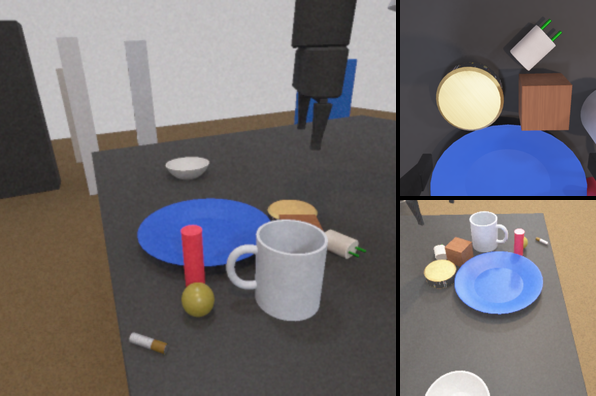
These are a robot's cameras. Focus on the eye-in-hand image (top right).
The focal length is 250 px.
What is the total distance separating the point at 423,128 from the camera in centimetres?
36.1

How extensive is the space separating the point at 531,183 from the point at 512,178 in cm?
3.2

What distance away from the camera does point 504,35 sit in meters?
0.32

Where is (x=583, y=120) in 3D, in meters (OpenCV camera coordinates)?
(0.115, 0.031, 0.341)

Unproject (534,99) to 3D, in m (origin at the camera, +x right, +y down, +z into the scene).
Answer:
(0.041, 0.002, 0.285)

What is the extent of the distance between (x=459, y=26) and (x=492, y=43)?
4.6 cm

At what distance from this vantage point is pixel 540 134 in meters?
0.34

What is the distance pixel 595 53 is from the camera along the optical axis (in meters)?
0.32

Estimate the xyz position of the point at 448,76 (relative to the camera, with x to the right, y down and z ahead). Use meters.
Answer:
(-0.059, -0.025, 0.299)

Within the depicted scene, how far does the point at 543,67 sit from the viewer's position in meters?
0.33

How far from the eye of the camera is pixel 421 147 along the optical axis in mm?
371

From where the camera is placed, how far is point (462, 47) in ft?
1.05

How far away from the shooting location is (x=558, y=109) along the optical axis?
0.947 feet

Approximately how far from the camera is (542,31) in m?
0.29
